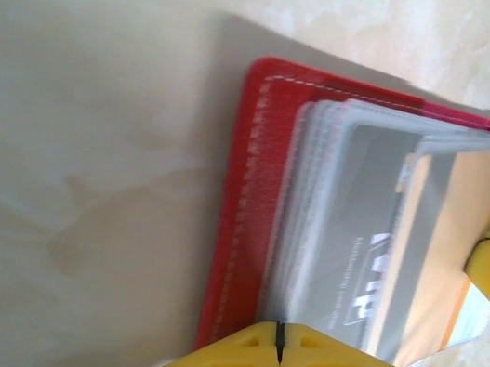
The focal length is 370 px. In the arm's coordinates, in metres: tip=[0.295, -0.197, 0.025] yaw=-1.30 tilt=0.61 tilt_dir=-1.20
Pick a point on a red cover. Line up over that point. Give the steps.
Red cover: pixel (280, 85)
Where the gripper would land: (256, 317)
Error right in the image ≈ 0.002 m
Error up in the image ≈ 0.062 m
Image right, in the arm's axes = (cos(yaw), sin(yaw)) = (cos(-1.30), sin(-1.30)) = (0.267, -0.964)
Image up, in the arm's axes = (-sin(yaw), cos(yaw)) = (0.964, 0.267)
Move = error right * image right + error up * image up = 0.002 * (0.267, -0.964) + 0.062 * (0.964, 0.267) = (0.060, 0.015) m
Goal = tip + move = (0.295, -0.197) + (0.060, 0.015) = (0.355, -0.182) m
Distance to move = sqrt(0.060^2 + 0.015^2) = 0.062 m
Lined up to begin with (within 0.02 m)? 0.062 >= 0.02, so no
